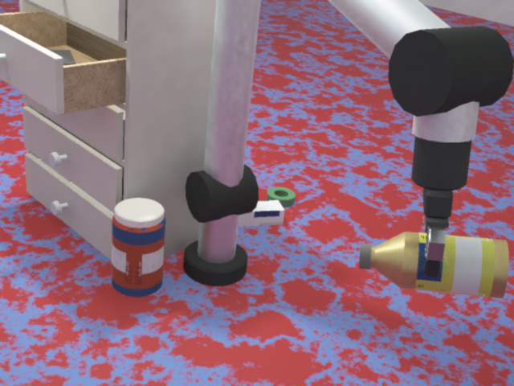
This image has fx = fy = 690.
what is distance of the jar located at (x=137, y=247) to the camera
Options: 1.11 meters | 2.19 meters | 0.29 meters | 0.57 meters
1.11 meters
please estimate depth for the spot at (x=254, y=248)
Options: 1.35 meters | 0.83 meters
1.35 meters
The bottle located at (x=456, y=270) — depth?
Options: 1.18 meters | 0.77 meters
0.77 meters
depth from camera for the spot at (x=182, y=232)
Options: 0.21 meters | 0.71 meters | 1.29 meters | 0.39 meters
1.29 meters
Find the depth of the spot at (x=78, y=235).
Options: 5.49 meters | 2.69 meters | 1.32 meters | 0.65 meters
1.32 meters
